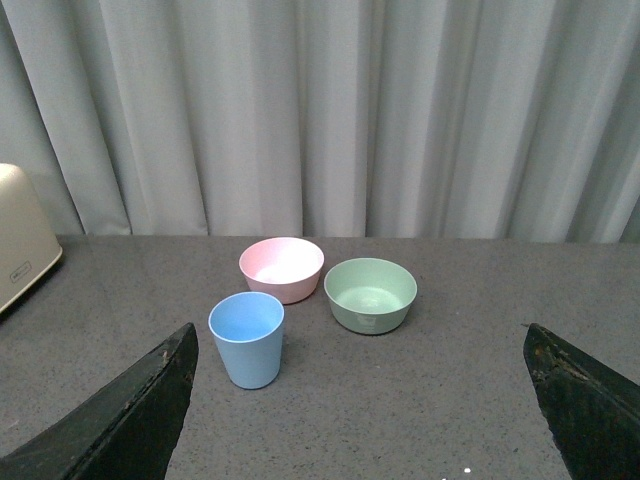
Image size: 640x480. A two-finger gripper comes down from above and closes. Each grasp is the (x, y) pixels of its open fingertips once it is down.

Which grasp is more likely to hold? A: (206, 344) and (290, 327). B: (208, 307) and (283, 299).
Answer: A

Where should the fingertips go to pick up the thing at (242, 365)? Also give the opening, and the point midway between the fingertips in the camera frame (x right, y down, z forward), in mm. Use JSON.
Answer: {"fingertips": [[206, 342], [291, 328]], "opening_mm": 90, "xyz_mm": [-75, 97, 423]}

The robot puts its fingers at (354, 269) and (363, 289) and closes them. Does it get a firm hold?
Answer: Yes

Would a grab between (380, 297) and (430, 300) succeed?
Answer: Yes

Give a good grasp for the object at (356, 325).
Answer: [[308, 312], [350, 307]]

